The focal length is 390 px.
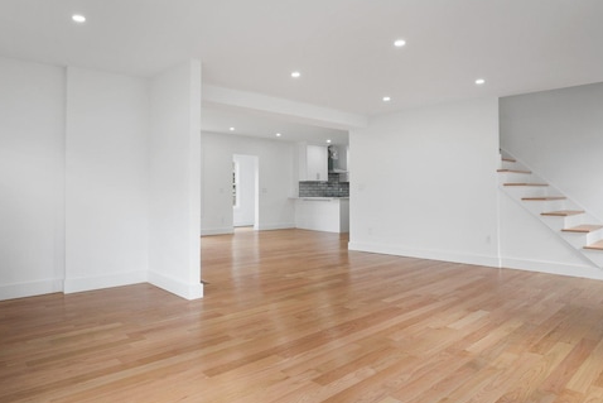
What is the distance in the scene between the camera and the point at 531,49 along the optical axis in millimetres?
3915

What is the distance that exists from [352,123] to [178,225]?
393 cm

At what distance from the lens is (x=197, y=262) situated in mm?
3939

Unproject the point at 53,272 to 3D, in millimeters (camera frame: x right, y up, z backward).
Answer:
(-2727, -778, -4024)

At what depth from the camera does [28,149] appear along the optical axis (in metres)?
3.85

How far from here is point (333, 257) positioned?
654 centimetres

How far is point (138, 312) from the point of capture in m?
3.39

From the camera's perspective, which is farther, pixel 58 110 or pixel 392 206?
pixel 392 206

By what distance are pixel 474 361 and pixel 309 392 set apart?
1.16 meters

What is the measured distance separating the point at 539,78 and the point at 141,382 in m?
5.26

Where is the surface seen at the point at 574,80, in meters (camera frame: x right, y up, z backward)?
(3.24, 1.45, -4.97)

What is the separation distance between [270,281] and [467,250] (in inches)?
124

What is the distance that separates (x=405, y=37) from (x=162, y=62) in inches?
95.1

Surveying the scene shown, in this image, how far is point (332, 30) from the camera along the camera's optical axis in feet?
10.9

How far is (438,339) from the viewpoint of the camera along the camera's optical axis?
9.60 feet

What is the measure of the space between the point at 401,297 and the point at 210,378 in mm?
2423

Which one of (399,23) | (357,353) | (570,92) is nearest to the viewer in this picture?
(357,353)

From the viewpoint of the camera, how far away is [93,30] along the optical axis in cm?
313

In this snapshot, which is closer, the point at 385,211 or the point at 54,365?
the point at 54,365

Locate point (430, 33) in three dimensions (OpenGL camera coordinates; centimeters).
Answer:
(109, 143, -343)

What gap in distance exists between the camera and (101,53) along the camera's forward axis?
3.65 metres

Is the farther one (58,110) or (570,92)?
(570,92)

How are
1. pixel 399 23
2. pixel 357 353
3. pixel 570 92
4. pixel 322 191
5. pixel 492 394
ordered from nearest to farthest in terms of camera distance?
pixel 492 394
pixel 357 353
pixel 399 23
pixel 570 92
pixel 322 191
